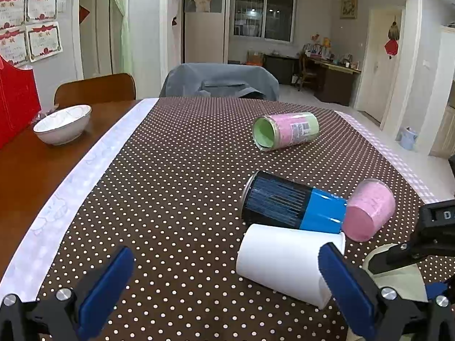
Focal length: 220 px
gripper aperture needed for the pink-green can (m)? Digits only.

0.066

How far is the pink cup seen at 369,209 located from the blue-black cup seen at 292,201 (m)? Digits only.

0.103

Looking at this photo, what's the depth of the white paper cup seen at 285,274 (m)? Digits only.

0.172

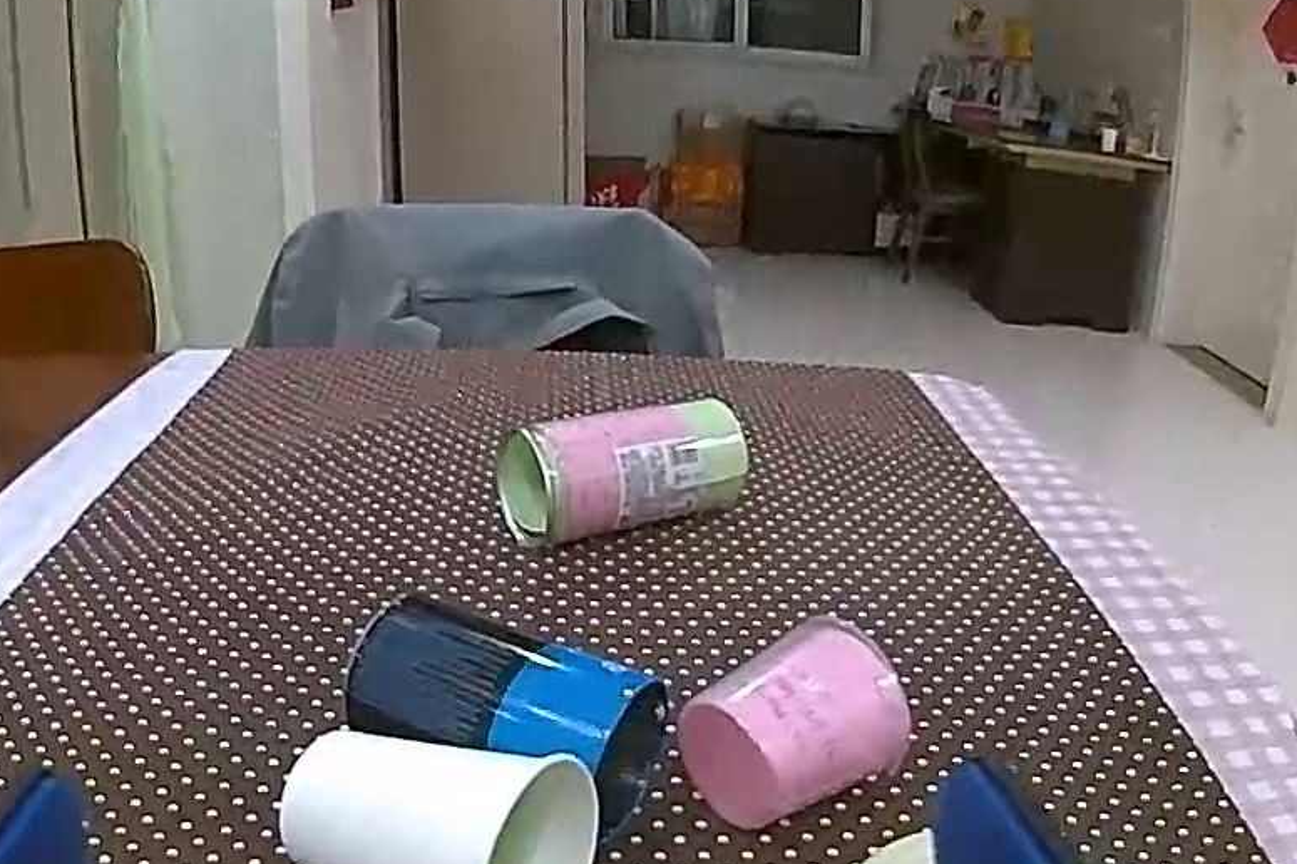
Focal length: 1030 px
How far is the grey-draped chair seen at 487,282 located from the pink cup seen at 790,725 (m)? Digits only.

0.857

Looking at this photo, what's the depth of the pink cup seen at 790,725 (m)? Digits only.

0.350

